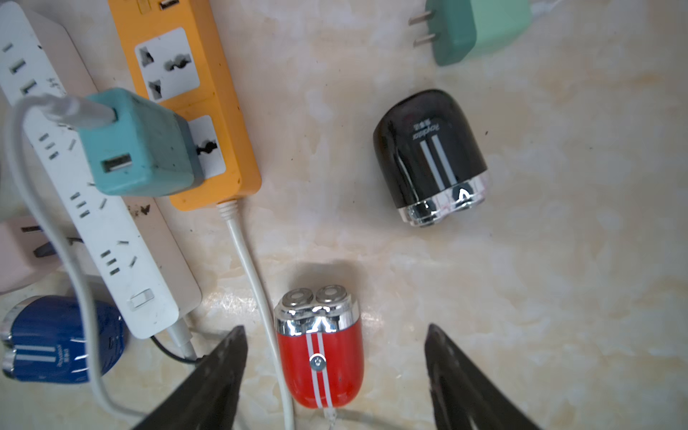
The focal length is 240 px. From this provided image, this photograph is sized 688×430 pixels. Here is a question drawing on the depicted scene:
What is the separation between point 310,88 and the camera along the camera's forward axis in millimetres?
172

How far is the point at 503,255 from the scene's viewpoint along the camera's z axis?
0.562 ft

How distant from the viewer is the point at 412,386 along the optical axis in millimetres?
183

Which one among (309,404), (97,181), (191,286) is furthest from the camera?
(191,286)

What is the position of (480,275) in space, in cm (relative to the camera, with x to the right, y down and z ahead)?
(10.4, 4.6, 17.3)

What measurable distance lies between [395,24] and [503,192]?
0.432 feet

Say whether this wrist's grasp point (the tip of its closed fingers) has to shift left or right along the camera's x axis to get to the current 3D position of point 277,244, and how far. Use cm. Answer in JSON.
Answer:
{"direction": "left", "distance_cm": 4.5}

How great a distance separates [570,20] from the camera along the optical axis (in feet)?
0.516

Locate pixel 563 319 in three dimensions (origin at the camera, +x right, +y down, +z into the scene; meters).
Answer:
(0.162, 0.075, 0.172)

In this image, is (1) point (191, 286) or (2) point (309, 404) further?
(1) point (191, 286)

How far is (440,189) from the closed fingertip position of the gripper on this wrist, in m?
0.094

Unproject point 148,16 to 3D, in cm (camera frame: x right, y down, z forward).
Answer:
(-11.3, -10.7, 14.4)

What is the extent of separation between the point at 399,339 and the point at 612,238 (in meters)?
0.161

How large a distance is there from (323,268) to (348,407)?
4.15 inches

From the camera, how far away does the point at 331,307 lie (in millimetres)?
151

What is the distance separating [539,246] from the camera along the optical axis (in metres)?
0.169

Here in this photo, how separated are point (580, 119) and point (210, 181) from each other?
246mm

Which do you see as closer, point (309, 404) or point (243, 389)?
point (309, 404)

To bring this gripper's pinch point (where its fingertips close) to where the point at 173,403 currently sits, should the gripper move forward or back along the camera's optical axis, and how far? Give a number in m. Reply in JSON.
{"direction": "back", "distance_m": 0.032}

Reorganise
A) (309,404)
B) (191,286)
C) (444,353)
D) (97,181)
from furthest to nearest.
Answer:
(191,286)
(309,404)
(97,181)
(444,353)

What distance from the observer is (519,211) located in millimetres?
168

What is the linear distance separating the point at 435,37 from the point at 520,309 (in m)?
0.184

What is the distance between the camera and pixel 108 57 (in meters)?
0.180

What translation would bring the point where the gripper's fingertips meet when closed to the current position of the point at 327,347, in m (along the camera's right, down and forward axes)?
(-0.006, 0.030, 0.053)

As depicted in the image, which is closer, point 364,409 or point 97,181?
point 97,181

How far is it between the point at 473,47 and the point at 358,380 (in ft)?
0.673

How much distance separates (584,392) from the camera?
17.4 centimetres
